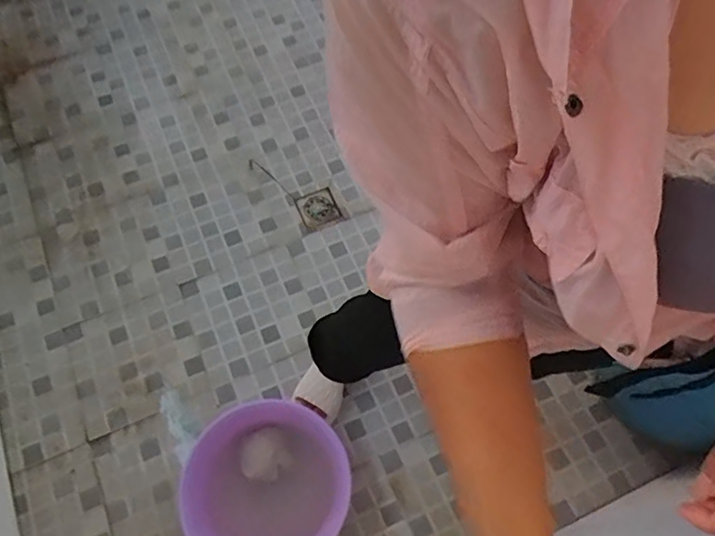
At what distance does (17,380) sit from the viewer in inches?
53.85

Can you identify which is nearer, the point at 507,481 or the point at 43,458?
the point at 507,481

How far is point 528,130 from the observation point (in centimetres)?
23.1

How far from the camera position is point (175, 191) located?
1.563 metres

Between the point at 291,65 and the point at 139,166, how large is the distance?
534 mm

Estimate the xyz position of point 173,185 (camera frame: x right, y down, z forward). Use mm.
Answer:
(-512, -229, 1568)

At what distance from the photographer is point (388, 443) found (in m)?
1.310

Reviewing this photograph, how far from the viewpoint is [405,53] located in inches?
9.18

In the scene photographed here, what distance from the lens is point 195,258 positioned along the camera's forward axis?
4.889ft

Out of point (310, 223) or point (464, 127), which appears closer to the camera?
point (464, 127)

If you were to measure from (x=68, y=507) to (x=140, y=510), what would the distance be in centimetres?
15.5

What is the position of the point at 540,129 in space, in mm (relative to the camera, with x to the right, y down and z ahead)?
(75, -57, 230)

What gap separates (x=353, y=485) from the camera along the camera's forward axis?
1252mm

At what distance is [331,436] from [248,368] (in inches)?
10.36

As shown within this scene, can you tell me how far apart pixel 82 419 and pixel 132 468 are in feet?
0.600

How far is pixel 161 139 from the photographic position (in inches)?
65.05

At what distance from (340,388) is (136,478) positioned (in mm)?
506

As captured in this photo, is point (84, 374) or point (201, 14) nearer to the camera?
point (84, 374)

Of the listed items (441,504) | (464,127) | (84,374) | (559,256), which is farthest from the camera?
(84,374)

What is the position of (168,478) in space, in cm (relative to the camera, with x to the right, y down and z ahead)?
(-43.6, 48.6, 129.6)

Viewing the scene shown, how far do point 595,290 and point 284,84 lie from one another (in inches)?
59.98

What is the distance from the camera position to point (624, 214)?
234 millimetres

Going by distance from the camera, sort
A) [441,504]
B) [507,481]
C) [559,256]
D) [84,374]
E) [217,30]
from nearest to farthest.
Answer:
[559,256] < [507,481] < [441,504] < [84,374] < [217,30]
